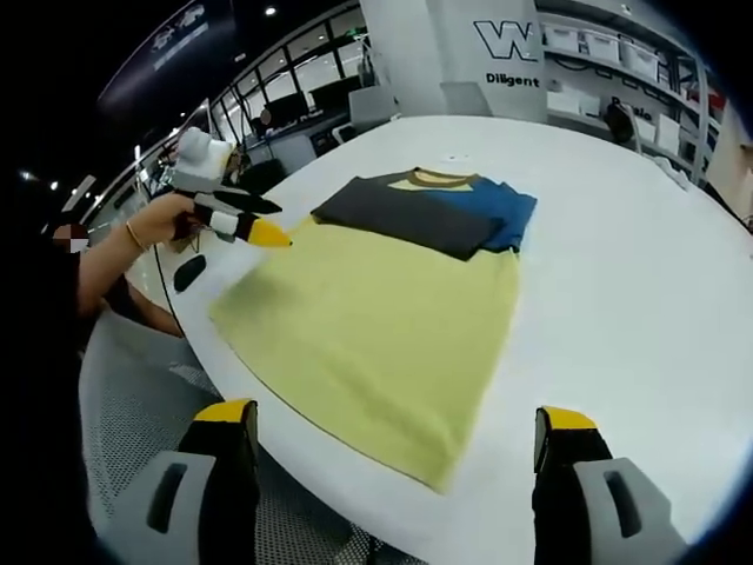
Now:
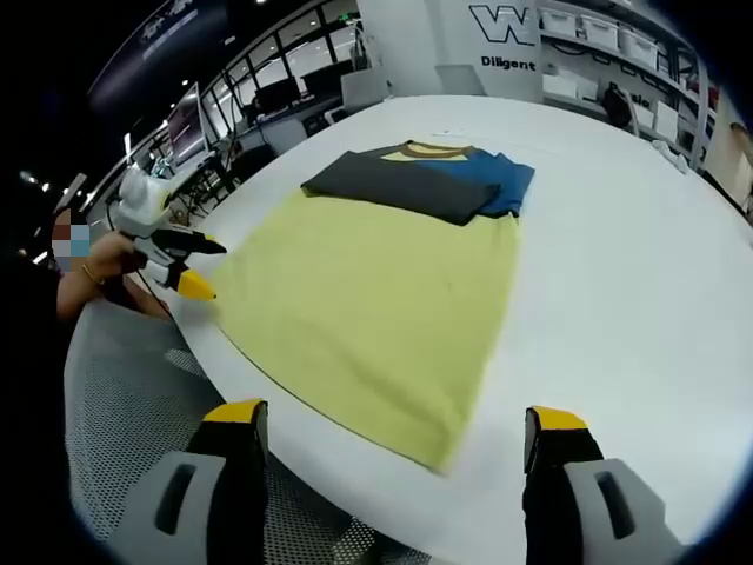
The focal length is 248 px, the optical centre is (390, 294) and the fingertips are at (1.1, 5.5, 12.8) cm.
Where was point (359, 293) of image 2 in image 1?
[366, 324]
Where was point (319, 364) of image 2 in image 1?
[326, 387]
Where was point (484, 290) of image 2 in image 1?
[484, 325]
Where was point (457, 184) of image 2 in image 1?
[461, 217]
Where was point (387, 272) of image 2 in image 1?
[393, 305]
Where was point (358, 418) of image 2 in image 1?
[361, 438]
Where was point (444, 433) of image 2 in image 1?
[442, 456]
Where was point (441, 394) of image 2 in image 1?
[441, 420]
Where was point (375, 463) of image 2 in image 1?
[377, 478]
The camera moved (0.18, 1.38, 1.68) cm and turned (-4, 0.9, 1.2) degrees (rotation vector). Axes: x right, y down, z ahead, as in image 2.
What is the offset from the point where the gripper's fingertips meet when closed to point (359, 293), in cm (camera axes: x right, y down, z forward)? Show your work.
In image 1: (366, 324)
Lens distortion: small
With the camera's turn undone = (366, 324) rotated by (4, -0.9, -1.2) degrees = (363, 307)
Parallax in y = 307 - 293 = 14 px
Pixels from centre = 307 - 294 = 13 px
Depth = (focal length · move down - pixels from centre · move ahead) / parallax = (248 · 1.38 - 13 · 1.68) / 14 = (342.24 - 21.84) / 14 = 320.4 / 14 = 22.9 cm
Right of the camera = (x - centre x) · depth / focal length = (359 - 390) · 22.9 / 248 = -2.9 cm
Down from the camera = (y - centre y) · depth / focal length = (293 - 294) · 22.9 / 248 = -0.1 cm
Offset = (right, down, depth) - fingertips = (-2.9, -0.1, 22.9) - (1.1, 5.5, 12.8) = (-4.0, -5.6, 10.1) cm
Between the fingers? no
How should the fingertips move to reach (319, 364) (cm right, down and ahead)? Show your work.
In image 1: (326, 387)
Lens distortion: small
With the camera's turn undone = (326, 387) rotated by (4, -0.9, -1.2) degrees = (325, 369)
Parallax in x = 325 - 319 = 6 px, too small to triangulate
Estimated depth ≈ 18.6 cm
Right of the camera ≈ -5.6 cm
Down from the camera ≈ 5.5 cm
Offset = (right, down, depth) - fingertips = (-5.6, 5.5, 18.6) - (1.1, 5.5, 12.8) = (-6.7, 0.0, 5.8) cm
Between the fingers? no
